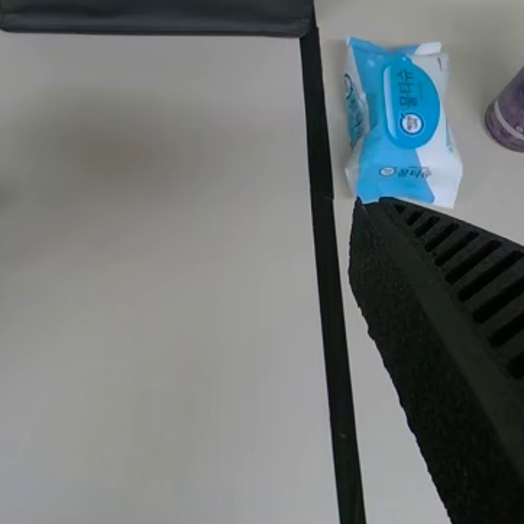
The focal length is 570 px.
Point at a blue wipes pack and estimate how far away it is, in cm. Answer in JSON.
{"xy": [406, 157], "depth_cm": 43.7}
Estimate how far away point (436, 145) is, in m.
0.438
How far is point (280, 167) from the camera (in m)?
0.485
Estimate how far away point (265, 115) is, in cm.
50.6
